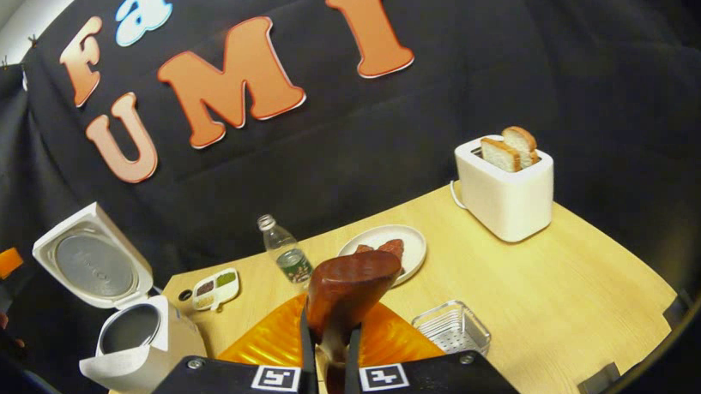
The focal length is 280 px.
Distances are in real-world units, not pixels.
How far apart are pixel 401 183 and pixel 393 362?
2.517 ft

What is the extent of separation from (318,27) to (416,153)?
0.495 m

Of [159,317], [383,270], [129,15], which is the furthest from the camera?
[129,15]

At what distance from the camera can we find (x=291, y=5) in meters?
0.546

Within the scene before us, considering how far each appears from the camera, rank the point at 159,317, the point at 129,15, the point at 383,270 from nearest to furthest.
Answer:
the point at 383,270
the point at 159,317
the point at 129,15

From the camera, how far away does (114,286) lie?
0.389 metres

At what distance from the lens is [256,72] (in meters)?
0.618

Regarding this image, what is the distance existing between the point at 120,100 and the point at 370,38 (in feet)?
2.638

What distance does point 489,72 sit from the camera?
68.2cm

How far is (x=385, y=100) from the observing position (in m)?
0.712

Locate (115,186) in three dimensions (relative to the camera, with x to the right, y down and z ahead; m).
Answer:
(-0.869, -0.017, 0.743)

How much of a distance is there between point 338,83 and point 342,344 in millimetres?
709

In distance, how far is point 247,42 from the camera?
0.571 meters

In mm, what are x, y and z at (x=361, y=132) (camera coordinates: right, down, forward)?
(33, -204, 747)

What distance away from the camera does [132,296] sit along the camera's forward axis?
0.384 m

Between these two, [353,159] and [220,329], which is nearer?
[220,329]

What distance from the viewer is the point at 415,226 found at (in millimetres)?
656

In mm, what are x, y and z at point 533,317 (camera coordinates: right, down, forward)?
(278, 213, 306)

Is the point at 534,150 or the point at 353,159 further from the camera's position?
the point at 353,159

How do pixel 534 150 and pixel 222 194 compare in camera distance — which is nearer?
pixel 534 150

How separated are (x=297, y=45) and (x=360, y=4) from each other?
0.228m

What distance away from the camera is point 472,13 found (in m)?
0.590

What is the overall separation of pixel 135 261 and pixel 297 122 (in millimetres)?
561
